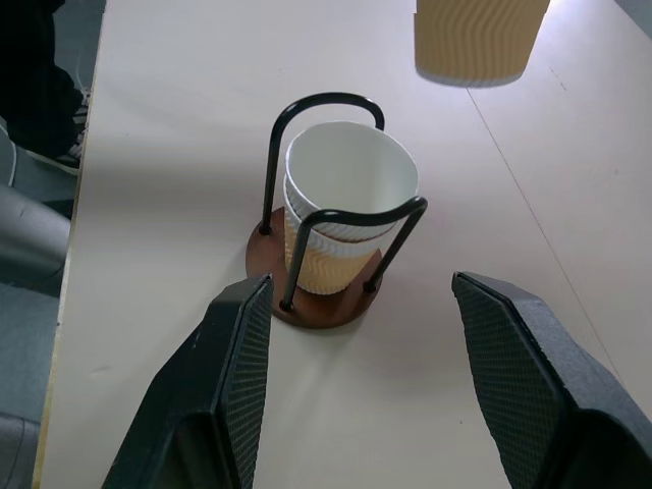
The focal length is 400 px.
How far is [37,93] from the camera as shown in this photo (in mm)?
937

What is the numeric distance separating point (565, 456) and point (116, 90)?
0.42m

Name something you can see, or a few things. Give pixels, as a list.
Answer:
- wire cup holder (306,305)

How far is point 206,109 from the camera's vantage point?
14.77 inches

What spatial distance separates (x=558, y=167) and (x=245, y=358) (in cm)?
45.4

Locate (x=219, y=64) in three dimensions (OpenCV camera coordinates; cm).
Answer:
(-10.3, -18.2, 40.9)

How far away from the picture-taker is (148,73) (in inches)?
15.17

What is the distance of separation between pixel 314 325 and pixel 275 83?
0.26 m

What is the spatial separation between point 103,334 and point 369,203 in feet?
0.63

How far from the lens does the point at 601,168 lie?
1.428 ft

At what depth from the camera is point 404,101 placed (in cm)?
43.3

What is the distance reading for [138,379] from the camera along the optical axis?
254 mm

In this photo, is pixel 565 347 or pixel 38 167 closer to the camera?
pixel 565 347

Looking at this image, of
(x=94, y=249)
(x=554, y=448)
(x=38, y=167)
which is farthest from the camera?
(x=38, y=167)

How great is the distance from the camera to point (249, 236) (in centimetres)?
31.7

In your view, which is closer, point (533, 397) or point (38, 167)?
point (533, 397)

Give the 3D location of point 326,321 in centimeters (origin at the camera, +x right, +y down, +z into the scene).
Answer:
(0.4, 5.5, 28.4)

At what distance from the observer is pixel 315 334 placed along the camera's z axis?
28.7 centimetres
